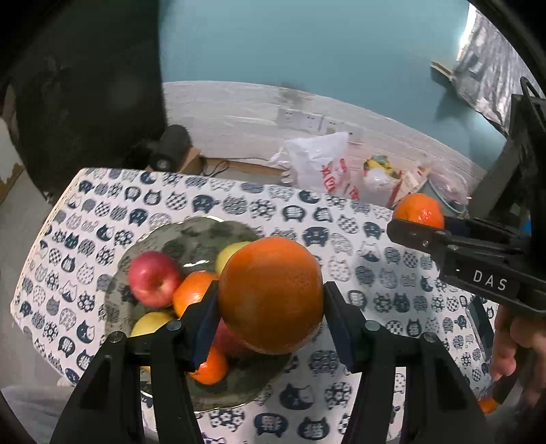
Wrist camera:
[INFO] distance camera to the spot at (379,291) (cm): 29
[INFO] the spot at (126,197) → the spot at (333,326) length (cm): 41
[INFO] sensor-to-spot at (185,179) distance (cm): 35
